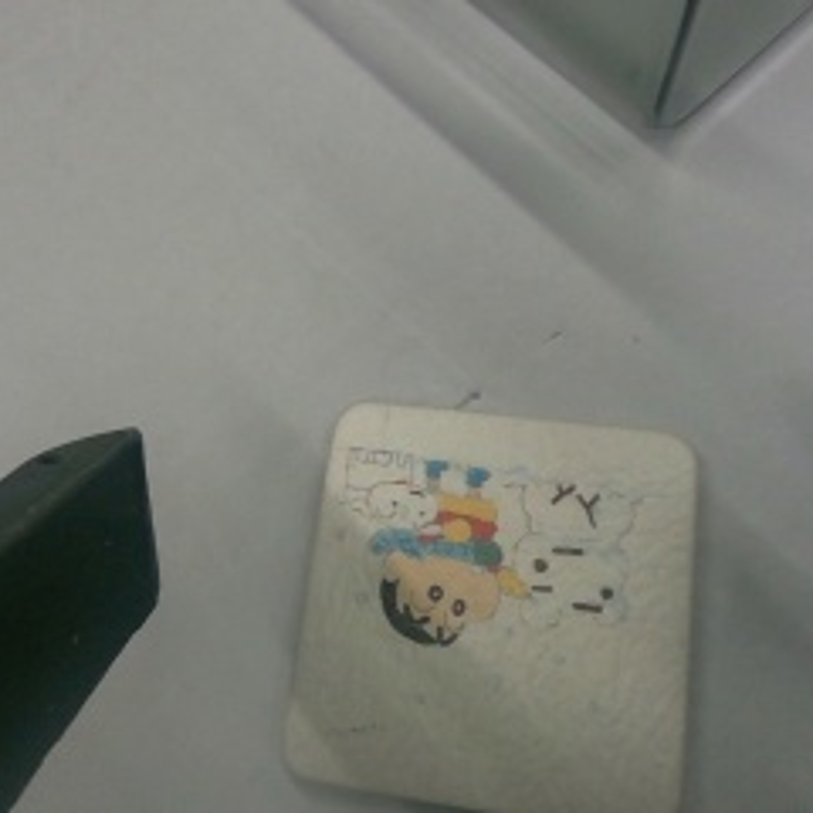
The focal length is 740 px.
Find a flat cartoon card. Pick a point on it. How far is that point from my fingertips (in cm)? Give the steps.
Where the fingertips would meet: at (500, 447), depth ≈ 11.2 cm
Flat cartoon card: at (496, 618), depth ≈ 11.3 cm
Ahead = object depth - fingertip depth = 11.3 - 11.2 = 0.1 cm
Right of the fingertips ≈ -0.1 cm
Down from the fingertips ≈ 2.6 cm
Distance = √(ahead² + right² + down²) = √(0.1² + (-0.1)² + 2.6²) = 2.6 cm
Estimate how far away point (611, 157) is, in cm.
13.7
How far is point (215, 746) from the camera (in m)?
0.116
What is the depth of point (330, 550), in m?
0.119
